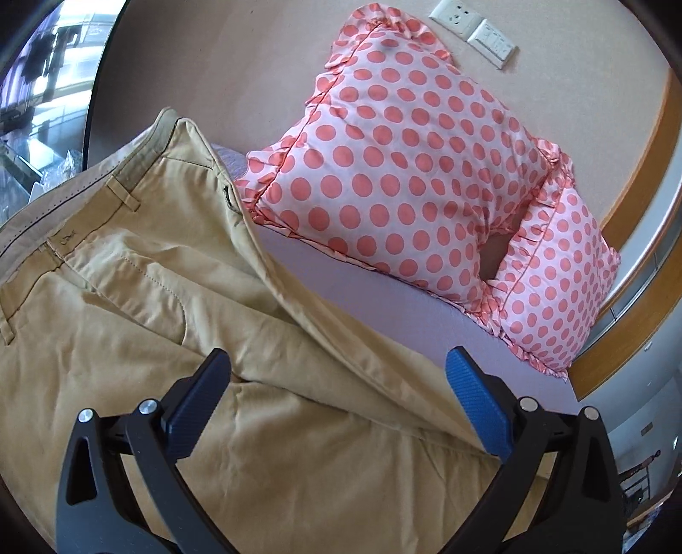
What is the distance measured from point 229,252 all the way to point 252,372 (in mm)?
125

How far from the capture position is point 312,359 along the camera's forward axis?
0.608 ft

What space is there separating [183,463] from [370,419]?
0.489 feet

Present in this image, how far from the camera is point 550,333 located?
414mm

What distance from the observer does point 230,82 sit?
387 mm

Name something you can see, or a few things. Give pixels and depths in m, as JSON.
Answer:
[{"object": "pants", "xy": [127, 298], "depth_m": 0.144}]

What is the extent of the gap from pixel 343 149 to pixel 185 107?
0.423 meters

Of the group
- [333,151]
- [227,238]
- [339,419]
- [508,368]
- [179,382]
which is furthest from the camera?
[508,368]

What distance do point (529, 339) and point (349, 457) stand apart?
46.5 cm

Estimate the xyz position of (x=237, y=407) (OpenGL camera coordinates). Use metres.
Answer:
(-0.066, -0.083, -0.144)

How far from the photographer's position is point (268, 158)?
0.336m

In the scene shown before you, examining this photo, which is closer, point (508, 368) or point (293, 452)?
point (293, 452)

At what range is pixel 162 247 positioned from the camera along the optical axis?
0.619 ft

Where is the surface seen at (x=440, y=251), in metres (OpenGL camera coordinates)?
(0.148, 0.040, -0.367)

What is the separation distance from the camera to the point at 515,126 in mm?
329

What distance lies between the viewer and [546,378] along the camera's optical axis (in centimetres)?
45.4

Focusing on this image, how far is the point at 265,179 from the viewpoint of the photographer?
33.2 centimetres

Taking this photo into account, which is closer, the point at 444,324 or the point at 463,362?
the point at 463,362
